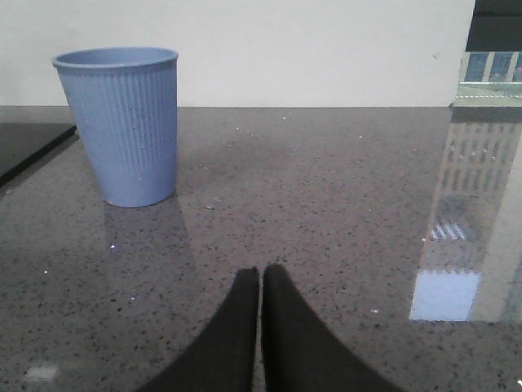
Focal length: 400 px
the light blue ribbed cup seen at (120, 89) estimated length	4.8 inches
